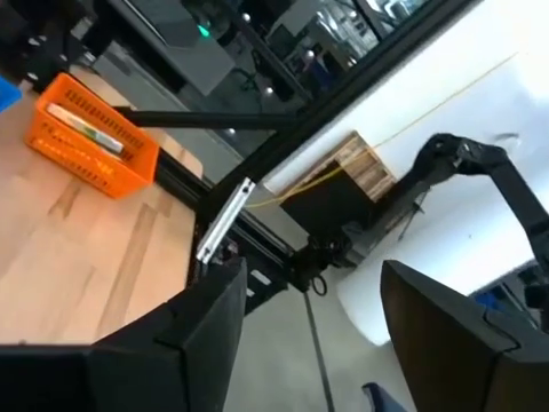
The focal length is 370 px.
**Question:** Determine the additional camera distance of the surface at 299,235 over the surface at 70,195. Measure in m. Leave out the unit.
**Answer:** 3.3

